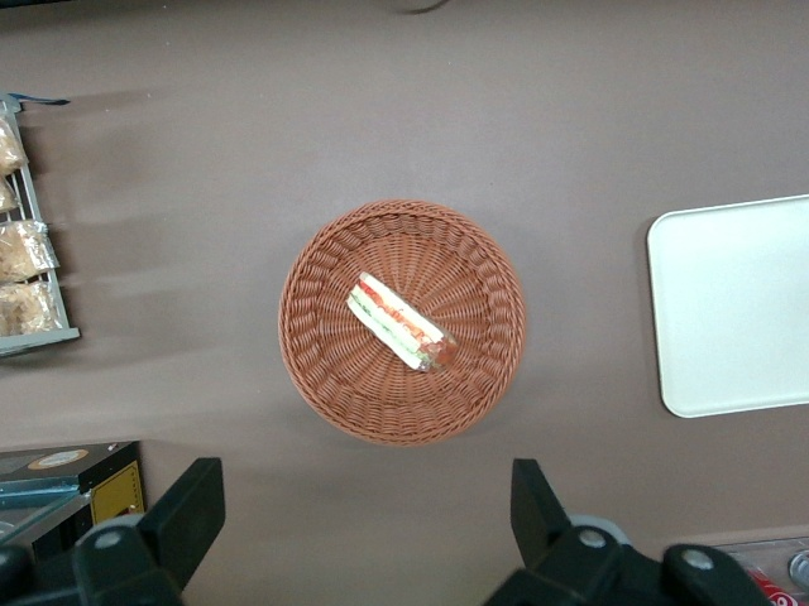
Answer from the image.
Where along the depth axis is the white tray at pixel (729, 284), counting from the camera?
24.5 in
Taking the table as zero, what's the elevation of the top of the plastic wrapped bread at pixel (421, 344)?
4.9 in
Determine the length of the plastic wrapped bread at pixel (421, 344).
6.0 in
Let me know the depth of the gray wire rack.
24.5 in
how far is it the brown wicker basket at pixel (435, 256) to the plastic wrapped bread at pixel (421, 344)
5.8 in
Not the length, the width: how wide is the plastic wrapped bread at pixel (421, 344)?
2.0 in
